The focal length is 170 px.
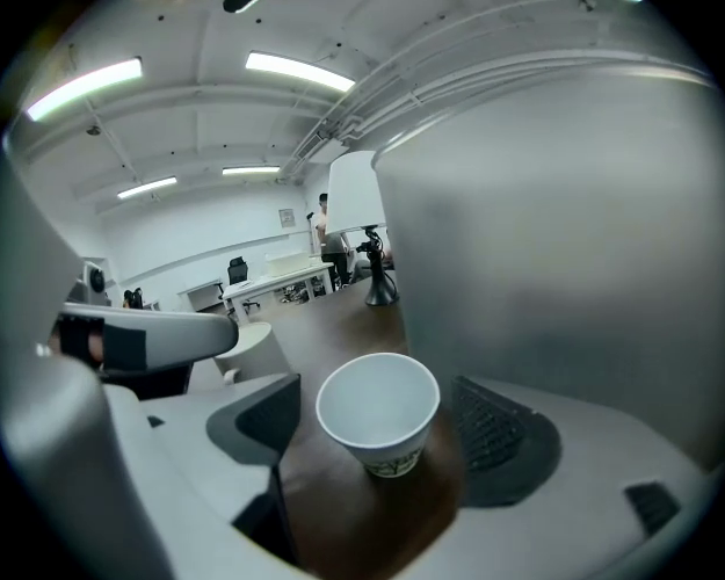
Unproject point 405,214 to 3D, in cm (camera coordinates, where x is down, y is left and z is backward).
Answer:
(-4.7, -2.6, -10.2)

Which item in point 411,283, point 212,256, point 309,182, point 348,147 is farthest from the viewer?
point 309,182

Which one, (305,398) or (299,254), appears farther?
(299,254)

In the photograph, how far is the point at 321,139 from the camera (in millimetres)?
2599

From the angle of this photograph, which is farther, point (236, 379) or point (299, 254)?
point (299, 254)

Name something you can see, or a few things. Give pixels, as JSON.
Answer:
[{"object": "white cup", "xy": [378, 404]}]

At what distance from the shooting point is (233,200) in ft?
12.283

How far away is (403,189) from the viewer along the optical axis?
0.096 m

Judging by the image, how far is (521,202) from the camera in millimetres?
51

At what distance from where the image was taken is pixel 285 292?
3.654 m

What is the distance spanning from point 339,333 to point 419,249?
0.287 m

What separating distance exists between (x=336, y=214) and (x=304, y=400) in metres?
0.338

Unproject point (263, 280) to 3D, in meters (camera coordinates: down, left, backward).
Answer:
(-0.082, 0.807, -1.336)

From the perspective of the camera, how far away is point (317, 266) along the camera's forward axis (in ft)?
4.867

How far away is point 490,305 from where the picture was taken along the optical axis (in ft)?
0.250

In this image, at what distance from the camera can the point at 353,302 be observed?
0.506 m

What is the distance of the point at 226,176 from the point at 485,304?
5370 mm

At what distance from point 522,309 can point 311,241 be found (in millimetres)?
5886
